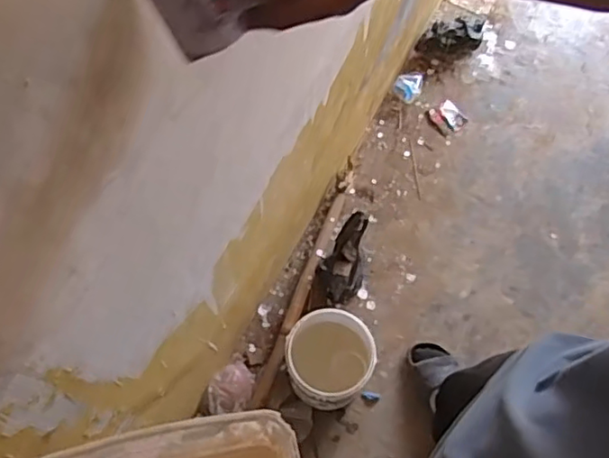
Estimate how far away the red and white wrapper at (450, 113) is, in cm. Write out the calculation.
Edge pixels: (437, 106), (460, 130)
True size ~ 9.0 cm
Size in the image = sqrt((460 - 437)**2 + (130 - 106)**2) = 33 px
Focal length ~ 600 px
Distance from the camera = focal length * true size / size in the image = 600 * 9.0 / 33 = 163.6 cm
